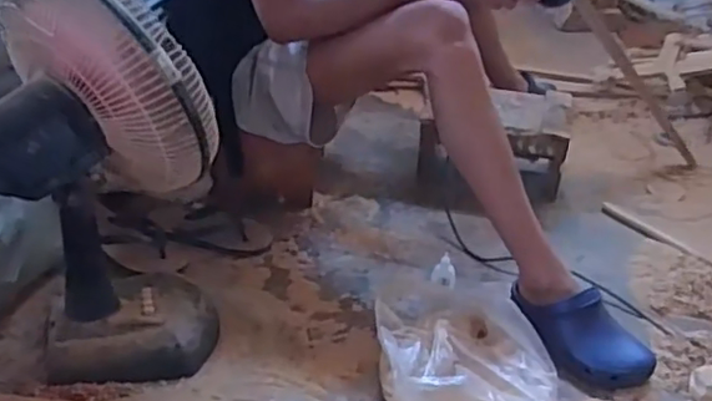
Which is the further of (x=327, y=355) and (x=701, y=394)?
(x=327, y=355)

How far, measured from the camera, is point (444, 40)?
3.570 ft

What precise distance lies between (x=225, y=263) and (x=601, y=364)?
668 millimetres

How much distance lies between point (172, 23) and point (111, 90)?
0.527 meters

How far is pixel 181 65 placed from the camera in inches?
34.63

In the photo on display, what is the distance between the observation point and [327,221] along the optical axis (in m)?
1.443

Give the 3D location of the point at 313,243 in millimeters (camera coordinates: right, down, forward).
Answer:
(-79, 84, 1369)

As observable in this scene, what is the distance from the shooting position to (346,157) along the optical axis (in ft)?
5.545

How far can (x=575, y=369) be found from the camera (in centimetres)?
108.6

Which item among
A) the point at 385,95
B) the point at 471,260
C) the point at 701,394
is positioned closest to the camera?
the point at 701,394

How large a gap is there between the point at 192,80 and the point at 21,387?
0.518 meters

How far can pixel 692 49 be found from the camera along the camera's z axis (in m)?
2.071

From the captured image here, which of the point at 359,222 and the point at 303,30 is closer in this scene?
the point at 303,30

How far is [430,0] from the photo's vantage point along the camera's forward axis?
3.681 feet

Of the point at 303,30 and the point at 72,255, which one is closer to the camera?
the point at 72,255

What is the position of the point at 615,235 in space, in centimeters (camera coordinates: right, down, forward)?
(50.1, 6.9, 134.5)

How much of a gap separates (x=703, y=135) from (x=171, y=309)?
144.3 centimetres

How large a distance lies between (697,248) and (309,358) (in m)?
0.846

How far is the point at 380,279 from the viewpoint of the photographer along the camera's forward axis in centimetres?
127.0

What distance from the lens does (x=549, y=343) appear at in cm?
111.4

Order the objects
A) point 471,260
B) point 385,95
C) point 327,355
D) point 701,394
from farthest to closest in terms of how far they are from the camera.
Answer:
point 385,95, point 471,260, point 327,355, point 701,394

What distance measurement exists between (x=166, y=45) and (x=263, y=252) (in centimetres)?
53.7

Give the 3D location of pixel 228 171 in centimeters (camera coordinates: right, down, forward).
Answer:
(-24.3, -5.5, 139.6)
